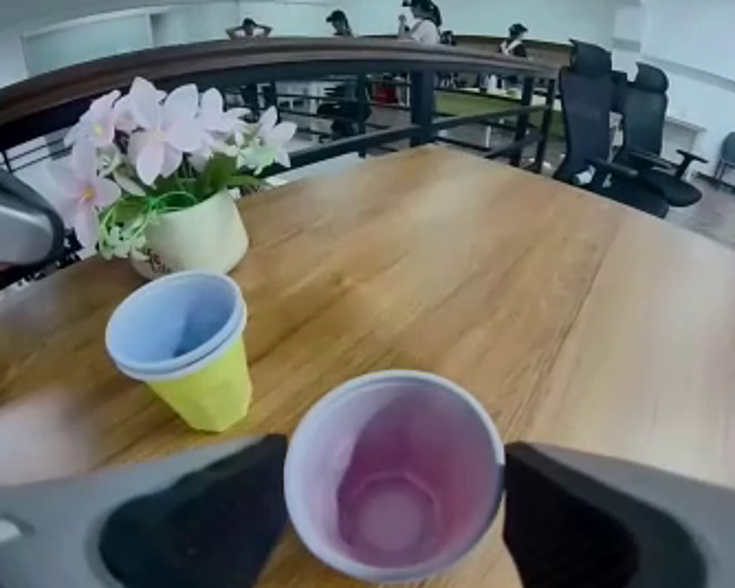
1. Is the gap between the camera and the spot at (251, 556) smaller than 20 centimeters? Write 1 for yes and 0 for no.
1
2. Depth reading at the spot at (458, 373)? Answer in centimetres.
23.7
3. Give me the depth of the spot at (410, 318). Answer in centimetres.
28.3
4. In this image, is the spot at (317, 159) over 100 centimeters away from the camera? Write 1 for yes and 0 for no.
0
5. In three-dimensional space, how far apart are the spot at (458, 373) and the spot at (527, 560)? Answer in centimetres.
17.0
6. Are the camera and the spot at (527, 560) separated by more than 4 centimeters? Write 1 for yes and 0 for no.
1
